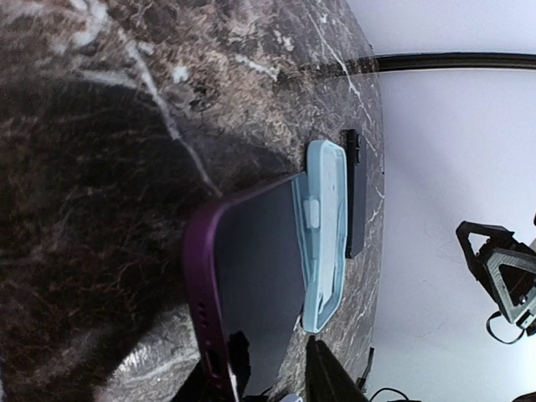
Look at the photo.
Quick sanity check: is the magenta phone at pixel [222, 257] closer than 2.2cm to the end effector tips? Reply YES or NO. NO.
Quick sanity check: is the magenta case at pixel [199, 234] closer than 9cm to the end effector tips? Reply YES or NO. YES.
